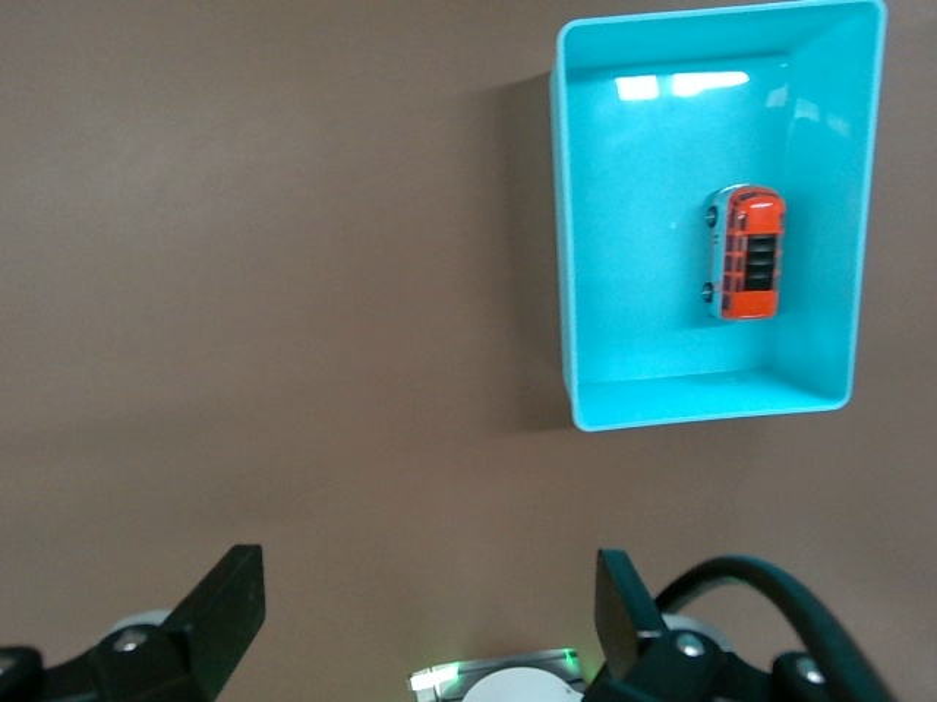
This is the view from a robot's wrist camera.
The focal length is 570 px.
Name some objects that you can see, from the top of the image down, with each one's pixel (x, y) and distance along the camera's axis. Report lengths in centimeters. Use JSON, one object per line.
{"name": "blue plastic bin", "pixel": [653, 114], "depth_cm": 52.1}
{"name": "red toy bus", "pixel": [745, 223], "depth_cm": 49.1}

